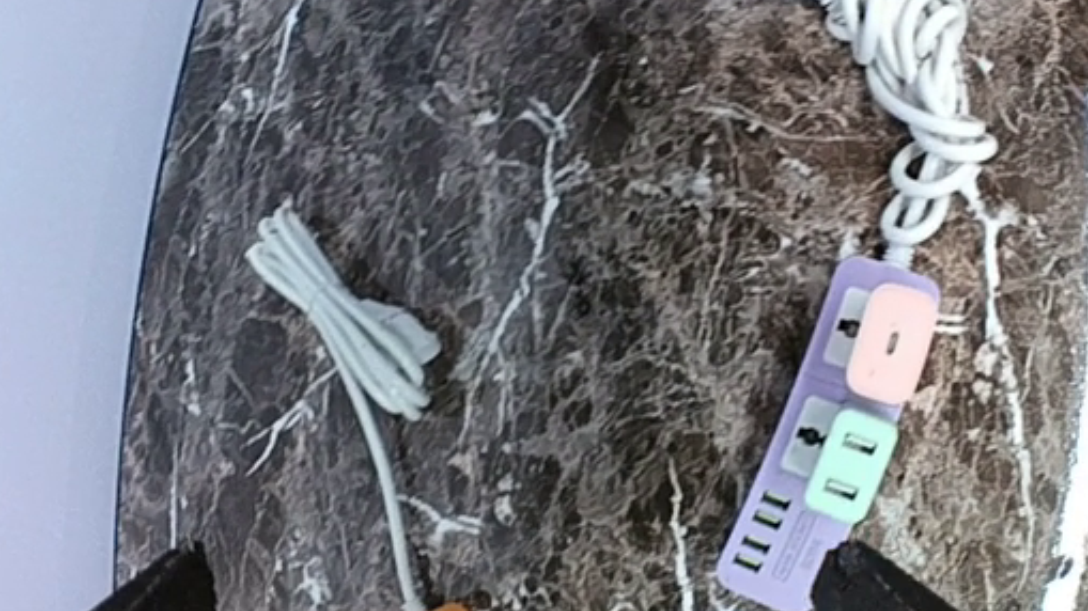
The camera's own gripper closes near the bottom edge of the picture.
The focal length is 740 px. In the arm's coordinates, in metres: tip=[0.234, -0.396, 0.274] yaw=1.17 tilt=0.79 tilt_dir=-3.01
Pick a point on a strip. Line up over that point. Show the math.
Strip: at (781, 526)
Going straight down, the gripper lands at: (766, 445)
Error right in the image: about 0.007 m
Error up in the image: about -0.036 m
Image right, in the arm's axes = (cos(yaw), sin(yaw)) = (cos(1.17), sin(1.17)) = (0.390, 0.921)
Image up, in the arm's axes = (-sin(yaw), cos(yaw)) = (-0.921, 0.390)
Move = error right * image right + error up * image up = 0.007 * (0.390, 0.921) + (-0.036) * (-0.921, 0.390) = (0.036, -0.008) m
Goal = tip + move = (0.234, -0.396) + (0.036, -0.008) = (0.270, -0.404) m
Distance to move = sqrt(0.036^2 + (-0.008)^2) = 0.037 m
Lined up before moving (within 0.02 m)? 0.037 >= 0.02, so no
